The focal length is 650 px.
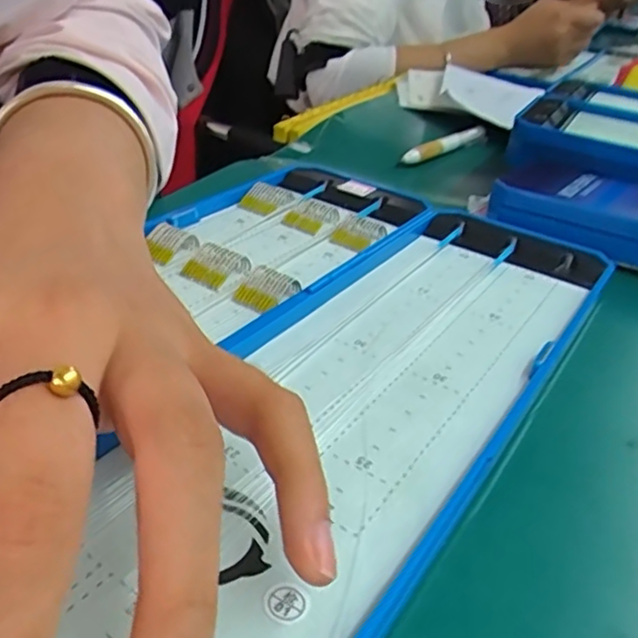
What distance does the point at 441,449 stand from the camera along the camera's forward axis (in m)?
0.187

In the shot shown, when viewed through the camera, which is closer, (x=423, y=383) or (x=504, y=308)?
(x=423, y=383)

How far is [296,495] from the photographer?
13.8 centimetres

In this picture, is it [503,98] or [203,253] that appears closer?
[203,253]

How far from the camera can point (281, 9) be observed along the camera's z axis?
1.078m

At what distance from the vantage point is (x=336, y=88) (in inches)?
31.58

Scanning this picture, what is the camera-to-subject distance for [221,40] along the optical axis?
36.89 inches

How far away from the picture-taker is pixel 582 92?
1.637 ft

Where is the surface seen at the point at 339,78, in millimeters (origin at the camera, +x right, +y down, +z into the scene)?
(25, -298, 797)

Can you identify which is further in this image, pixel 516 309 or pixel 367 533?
pixel 516 309

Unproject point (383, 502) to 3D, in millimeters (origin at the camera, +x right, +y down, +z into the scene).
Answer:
(17, 47, 169)

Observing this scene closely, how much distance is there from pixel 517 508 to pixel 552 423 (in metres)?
0.084

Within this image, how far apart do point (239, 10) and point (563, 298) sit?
0.889 meters

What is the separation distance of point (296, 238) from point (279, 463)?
0.174m

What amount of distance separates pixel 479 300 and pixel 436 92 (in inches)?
15.33

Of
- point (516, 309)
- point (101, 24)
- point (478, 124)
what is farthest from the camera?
point (478, 124)

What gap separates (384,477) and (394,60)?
0.726 m

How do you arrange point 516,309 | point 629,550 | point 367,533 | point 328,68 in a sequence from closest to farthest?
point 367,533
point 516,309
point 629,550
point 328,68

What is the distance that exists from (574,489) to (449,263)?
0.223m

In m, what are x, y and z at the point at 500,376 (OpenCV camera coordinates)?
(0.061, 0.019, 0.221)

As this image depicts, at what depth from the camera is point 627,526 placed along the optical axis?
0.418 meters

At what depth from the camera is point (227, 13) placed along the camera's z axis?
967mm

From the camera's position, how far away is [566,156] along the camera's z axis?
1.295 feet
